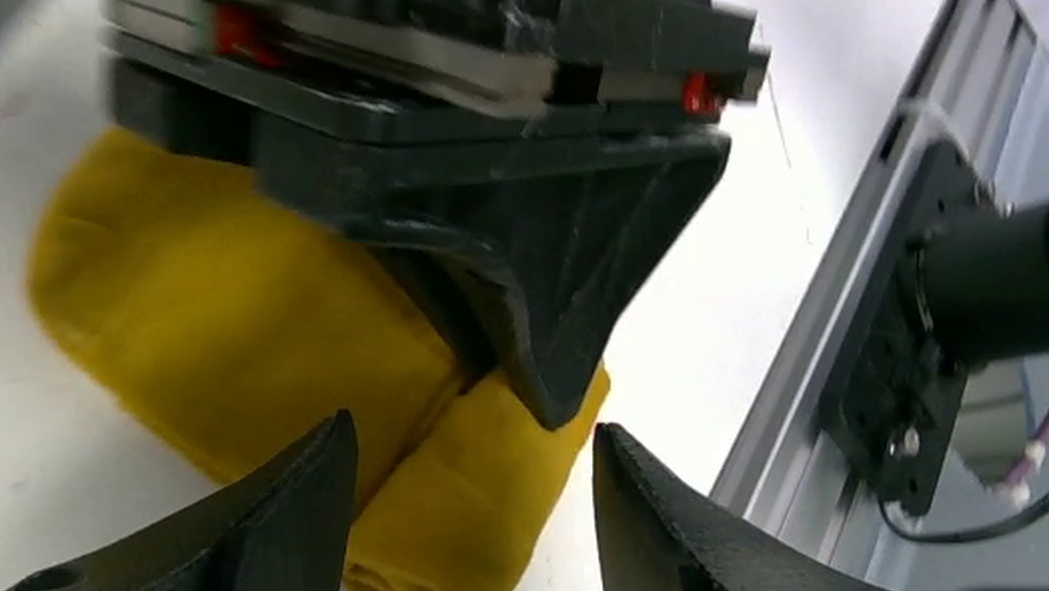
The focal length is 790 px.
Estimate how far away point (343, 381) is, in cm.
19.1
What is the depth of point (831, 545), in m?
0.294
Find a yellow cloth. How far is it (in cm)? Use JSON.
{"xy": [233, 323], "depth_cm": 18.0}
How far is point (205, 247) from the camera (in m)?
0.180
